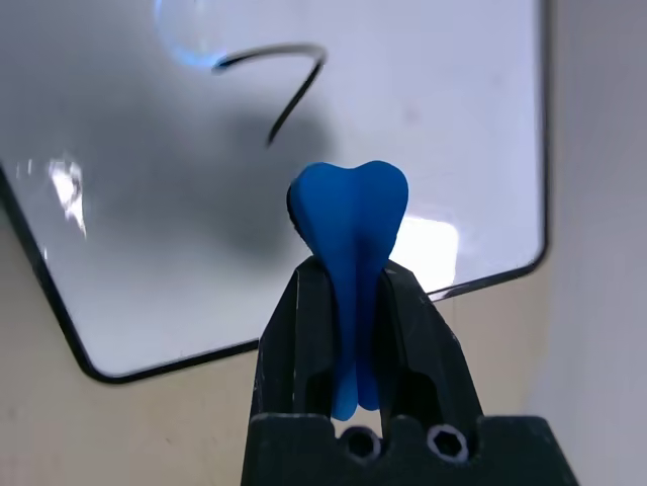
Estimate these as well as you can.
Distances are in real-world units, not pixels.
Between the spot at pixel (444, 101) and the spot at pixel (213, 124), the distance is 89 millimeters.
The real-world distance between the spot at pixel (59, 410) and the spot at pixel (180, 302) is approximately 60 millimeters.
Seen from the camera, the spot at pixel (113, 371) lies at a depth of 162 millimeters.
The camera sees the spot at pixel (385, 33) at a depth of 146 millimeters.
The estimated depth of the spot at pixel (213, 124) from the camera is 143 millimeters.
